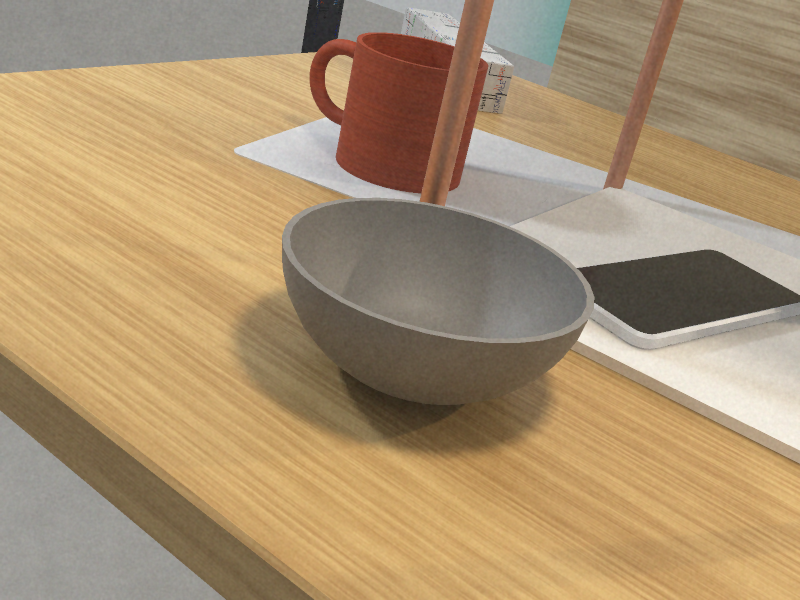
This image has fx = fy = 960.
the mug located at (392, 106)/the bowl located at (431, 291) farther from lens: The mug
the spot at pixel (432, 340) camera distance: 323 mm
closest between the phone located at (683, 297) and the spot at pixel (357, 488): The spot at pixel (357, 488)
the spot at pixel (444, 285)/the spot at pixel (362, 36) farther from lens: The spot at pixel (362, 36)
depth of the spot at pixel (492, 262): 429 mm
